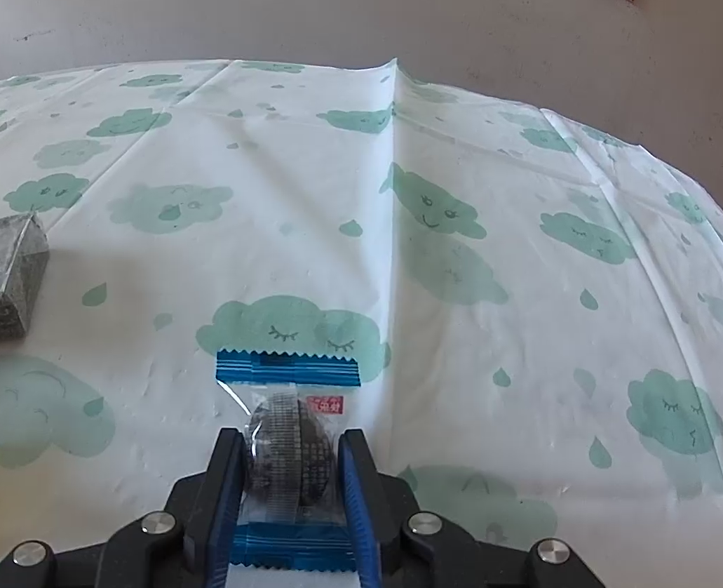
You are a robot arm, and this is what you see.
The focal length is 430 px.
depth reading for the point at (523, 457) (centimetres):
13
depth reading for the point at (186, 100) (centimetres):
31
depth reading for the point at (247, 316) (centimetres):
16
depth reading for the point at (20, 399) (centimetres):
12
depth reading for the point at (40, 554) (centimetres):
5
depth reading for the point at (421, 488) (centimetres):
12
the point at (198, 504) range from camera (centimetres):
7
